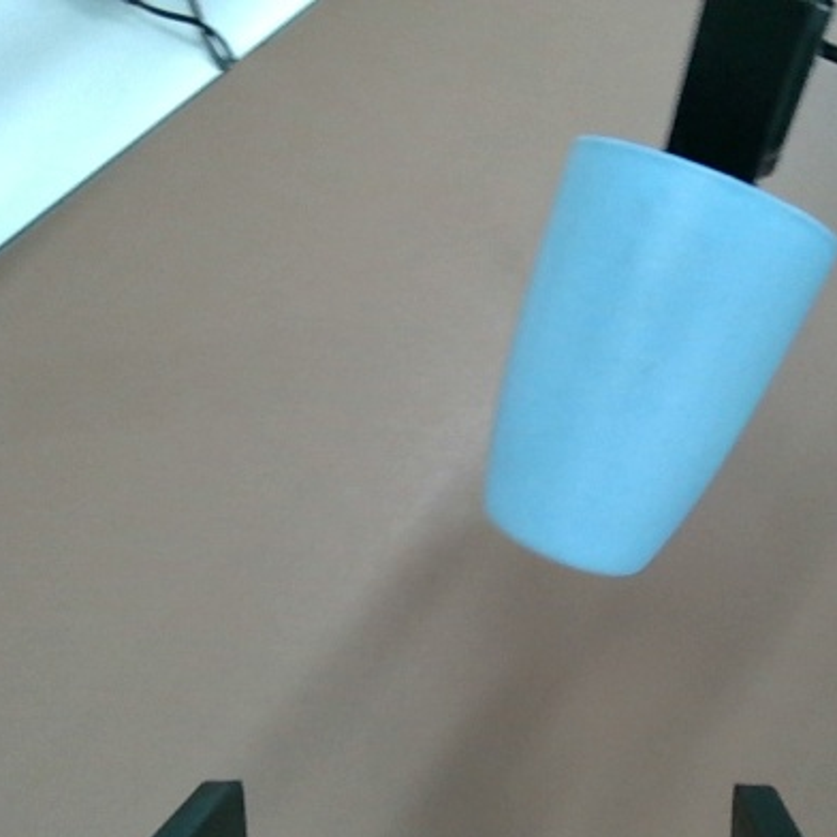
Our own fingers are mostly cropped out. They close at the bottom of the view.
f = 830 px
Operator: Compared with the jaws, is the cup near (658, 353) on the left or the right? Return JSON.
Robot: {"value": "right"}
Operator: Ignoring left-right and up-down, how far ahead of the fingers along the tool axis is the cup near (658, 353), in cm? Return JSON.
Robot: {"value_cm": 13}
